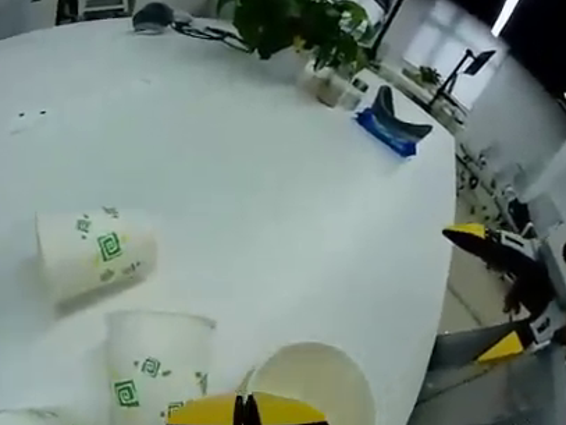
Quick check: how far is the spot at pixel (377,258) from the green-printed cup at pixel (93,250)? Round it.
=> 13 inches or so.
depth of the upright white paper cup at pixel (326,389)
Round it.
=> Maybe 5 inches.
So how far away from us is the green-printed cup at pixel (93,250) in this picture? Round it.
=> Around 6 inches.
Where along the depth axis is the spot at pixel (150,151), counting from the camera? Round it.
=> The camera is 13 inches from the spot at pixel (150,151).
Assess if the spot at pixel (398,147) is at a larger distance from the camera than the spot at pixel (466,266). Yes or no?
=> No.
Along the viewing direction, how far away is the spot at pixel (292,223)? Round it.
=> I'd say 14 inches.
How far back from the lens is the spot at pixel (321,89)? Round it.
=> It's about 28 inches away.
